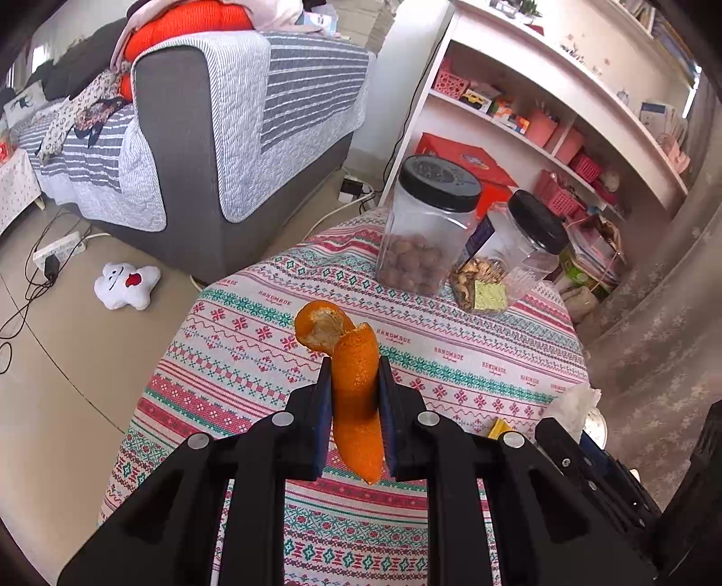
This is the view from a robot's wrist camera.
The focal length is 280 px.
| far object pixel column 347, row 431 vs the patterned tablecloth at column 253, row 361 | patterned tablecloth at column 253, row 361 |
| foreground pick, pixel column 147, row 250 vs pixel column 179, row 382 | pixel column 179, row 382 |
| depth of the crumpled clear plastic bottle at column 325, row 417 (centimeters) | Crumpled clear plastic bottle not visible |
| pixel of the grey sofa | column 182, row 143 |
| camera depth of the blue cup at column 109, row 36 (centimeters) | Can't see any blue cup |
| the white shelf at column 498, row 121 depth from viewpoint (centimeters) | 69.3 |
